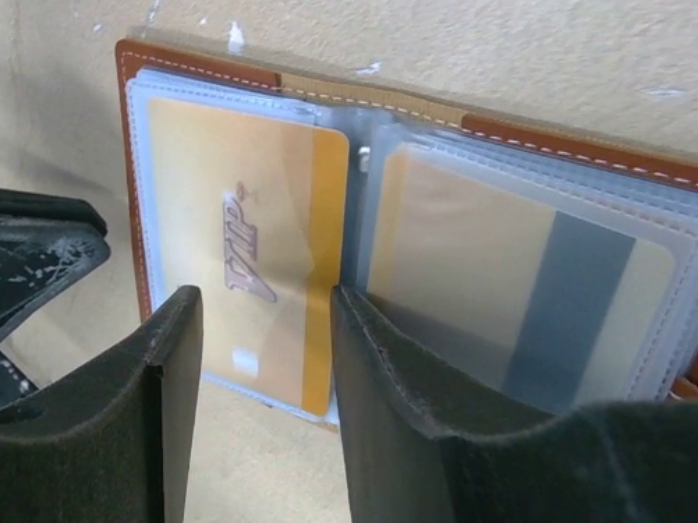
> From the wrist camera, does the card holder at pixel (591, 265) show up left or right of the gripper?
right
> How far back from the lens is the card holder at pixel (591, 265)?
11.0 centimetres
